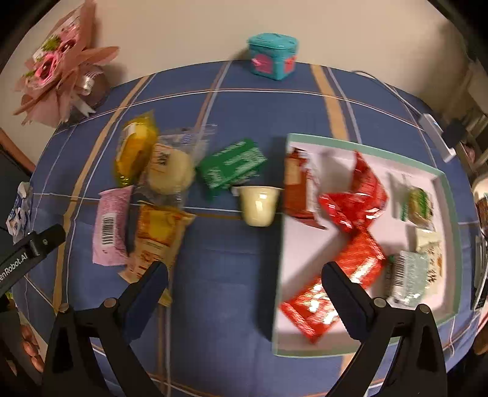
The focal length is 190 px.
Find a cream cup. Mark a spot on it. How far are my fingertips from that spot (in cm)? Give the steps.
Where the fingertips would meet: at (244, 261), depth ≈ 12.9 cm
Cream cup: at (259, 205), depth ≈ 17.5 cm
Forward = object depth - fingertip depth = 17.5 - 12.9 = 4.6 cm
Right of the fingertips ≈ 1.4 cm
Down from the fingertips ≈ -4.1 cm
Distance = sqrt(forward^2 + right^2 + down^2) = sqrt(4.6^2 + 1.4^2 + (-4.1)^2) = 6.3 cm
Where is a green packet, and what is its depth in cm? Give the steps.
Pixel: (233, 166)
Edges: (202, 181), (261, 151)
Size in the image = sqrt((261 - 202)^2 + (181 - 151)^2) = 66 px
True size ≈ 7.2 cm
Distance = focal length * true size / size in the image = 190 * 7.2 / 66 = 20.7 cm
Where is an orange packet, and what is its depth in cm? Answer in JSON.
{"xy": [159, 235], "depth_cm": 16.3}
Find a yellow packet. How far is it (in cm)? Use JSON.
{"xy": [136, 148], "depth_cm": 18.9}
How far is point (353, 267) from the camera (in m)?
0.154
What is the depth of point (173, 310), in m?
0.168
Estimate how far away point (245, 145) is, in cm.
20.5
